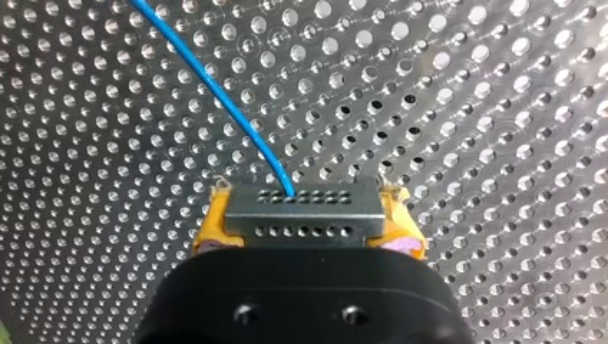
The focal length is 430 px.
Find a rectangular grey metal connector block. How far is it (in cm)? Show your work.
Pixel: (331, 217)
Edge pixels: (225, 219), (382, 211)
Size in pixels = sqrt((382 - 225)**2 + (219 - 211)**2) = 157 px
Physical size ~ 4.1 cm
Depth = focal length * physical size / size in pixels = 430 * 4.1 / 157 = 11.2 cm
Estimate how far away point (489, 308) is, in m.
0.303
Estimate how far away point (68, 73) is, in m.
0.311
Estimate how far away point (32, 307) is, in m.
0.446
